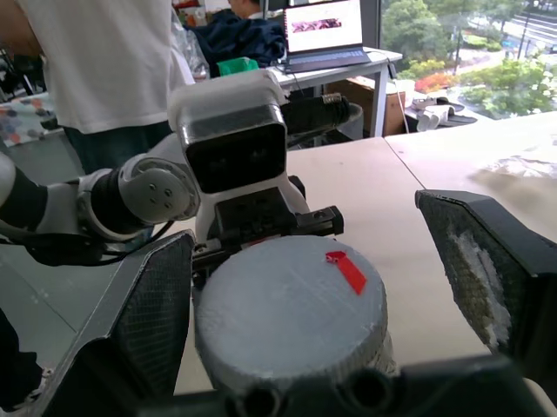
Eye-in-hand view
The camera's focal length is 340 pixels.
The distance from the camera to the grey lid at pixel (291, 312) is 2.9 in.
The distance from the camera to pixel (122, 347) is 2.4 in.
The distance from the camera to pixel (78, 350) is 2.3 in.
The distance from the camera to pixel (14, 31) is 33.6 in.
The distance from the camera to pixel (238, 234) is 6.0 in.
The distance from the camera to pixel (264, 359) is 2.6 in.
